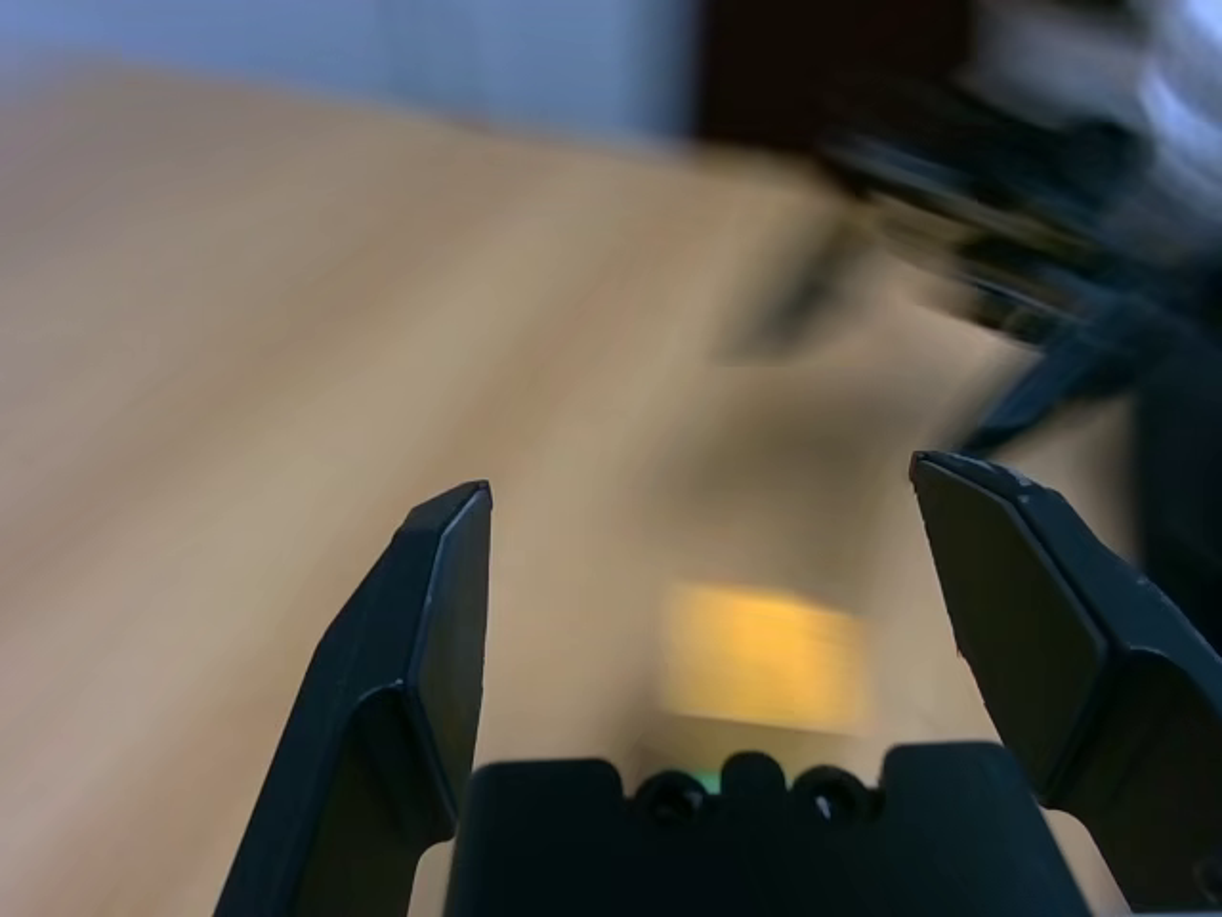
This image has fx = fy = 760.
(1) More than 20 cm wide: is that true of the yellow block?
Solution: No
